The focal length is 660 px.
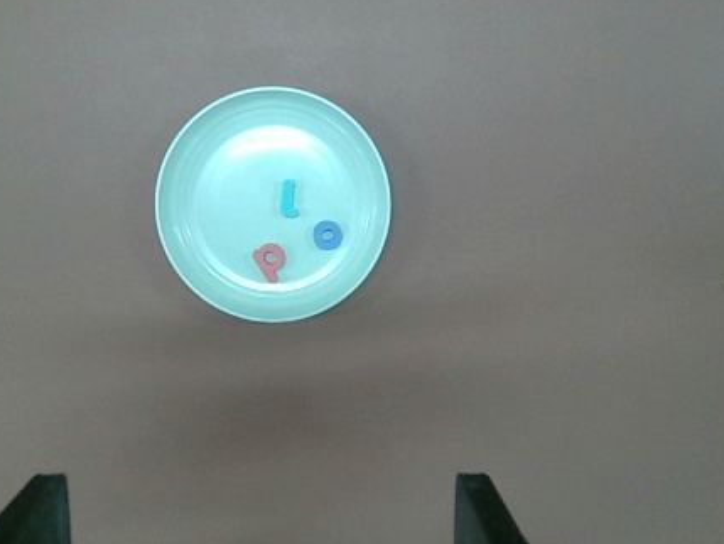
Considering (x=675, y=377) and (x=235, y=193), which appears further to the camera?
(x=675, y=377)

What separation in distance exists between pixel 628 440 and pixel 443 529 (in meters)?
0.191

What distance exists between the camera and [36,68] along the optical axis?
0.527m

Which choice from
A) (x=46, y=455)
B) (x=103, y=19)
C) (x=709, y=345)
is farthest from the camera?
(x=709, y=345)

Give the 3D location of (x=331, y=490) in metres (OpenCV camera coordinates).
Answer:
(-0.030, 0.201, 0.612)

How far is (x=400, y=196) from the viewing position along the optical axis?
57.6cm

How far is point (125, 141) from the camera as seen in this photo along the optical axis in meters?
0.545

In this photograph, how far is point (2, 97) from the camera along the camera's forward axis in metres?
0.528

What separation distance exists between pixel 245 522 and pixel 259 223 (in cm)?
27.9

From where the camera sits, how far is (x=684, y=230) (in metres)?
0.606

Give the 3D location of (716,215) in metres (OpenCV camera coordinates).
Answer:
(0.314, -0.051, 0.606)

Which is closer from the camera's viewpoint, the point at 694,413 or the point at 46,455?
the point at 46,455

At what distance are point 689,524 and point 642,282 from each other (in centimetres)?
23.8

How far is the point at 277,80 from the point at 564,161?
0.260 meters

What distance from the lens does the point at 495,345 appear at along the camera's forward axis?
0.606 metres

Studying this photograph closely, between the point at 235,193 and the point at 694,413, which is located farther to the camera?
the point at 694,413

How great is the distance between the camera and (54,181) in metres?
0.544

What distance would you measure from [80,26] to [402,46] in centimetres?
27.5

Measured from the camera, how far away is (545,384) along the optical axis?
61.6cm

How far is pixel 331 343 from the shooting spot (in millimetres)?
591

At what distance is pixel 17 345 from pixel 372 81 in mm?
391

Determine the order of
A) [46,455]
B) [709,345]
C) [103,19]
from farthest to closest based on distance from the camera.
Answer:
[709,345] > [46,455] > [103,19]

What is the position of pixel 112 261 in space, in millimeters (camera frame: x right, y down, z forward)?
(-221, -10, 560)
